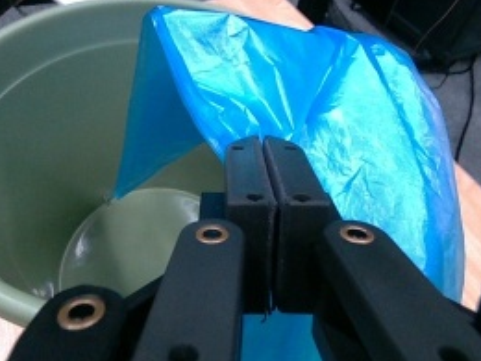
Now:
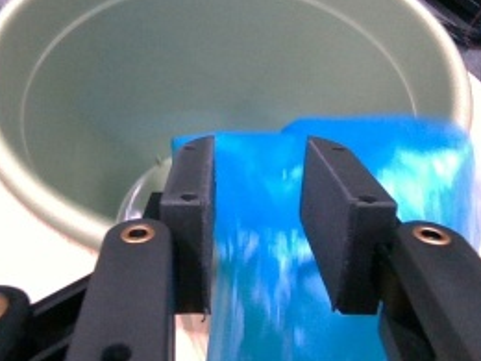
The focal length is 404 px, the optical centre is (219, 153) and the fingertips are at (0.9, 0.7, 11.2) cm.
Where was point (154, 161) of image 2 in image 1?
[100, 202]
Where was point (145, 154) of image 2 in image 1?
[89, 197]
